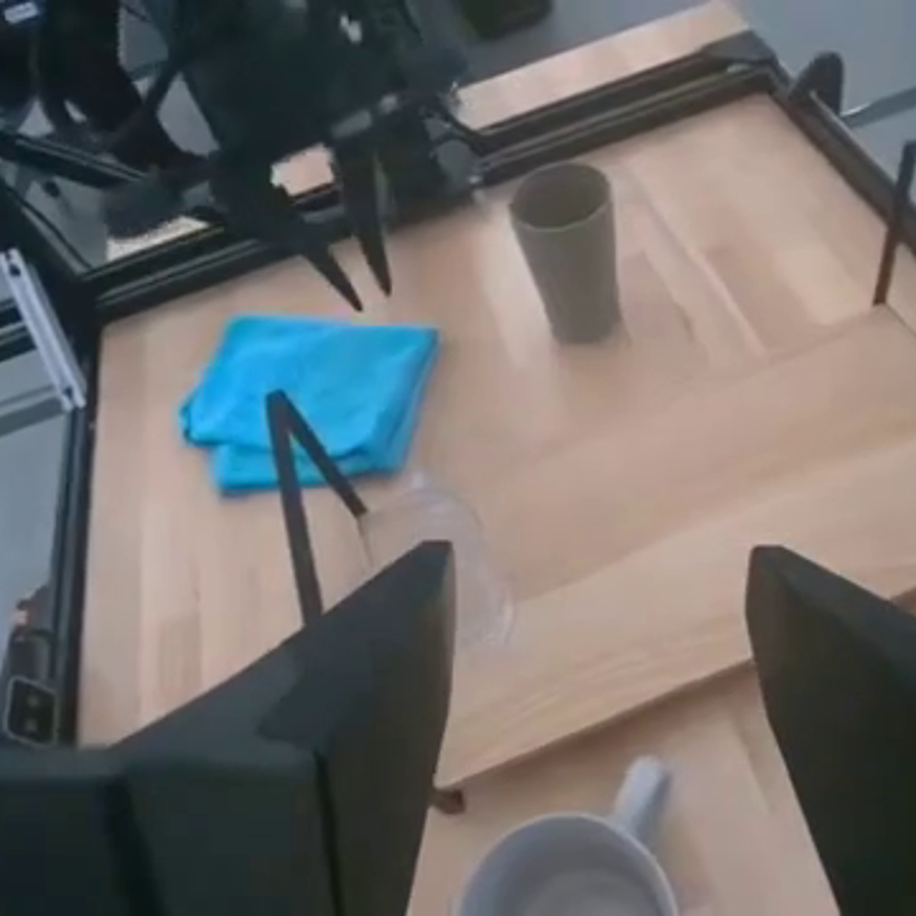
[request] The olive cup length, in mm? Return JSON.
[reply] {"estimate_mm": 138}
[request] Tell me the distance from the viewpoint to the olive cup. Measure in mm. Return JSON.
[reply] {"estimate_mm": 590}
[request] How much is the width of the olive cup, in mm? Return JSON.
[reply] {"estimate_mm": 65}
